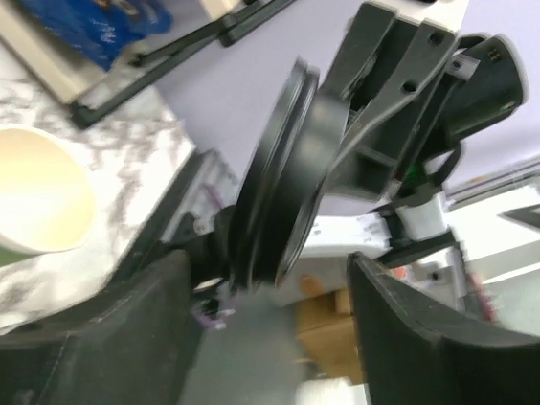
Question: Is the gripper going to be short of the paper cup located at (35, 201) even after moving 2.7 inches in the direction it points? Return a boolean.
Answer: true

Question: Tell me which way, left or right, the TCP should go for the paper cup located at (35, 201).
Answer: Left, I think.

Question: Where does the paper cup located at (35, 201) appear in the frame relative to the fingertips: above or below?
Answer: In the frame, the paper cup located at (35, 201) is above the fingertips.

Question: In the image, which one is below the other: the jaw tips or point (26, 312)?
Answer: In the image, point (26, 312) is below the jaw tips.

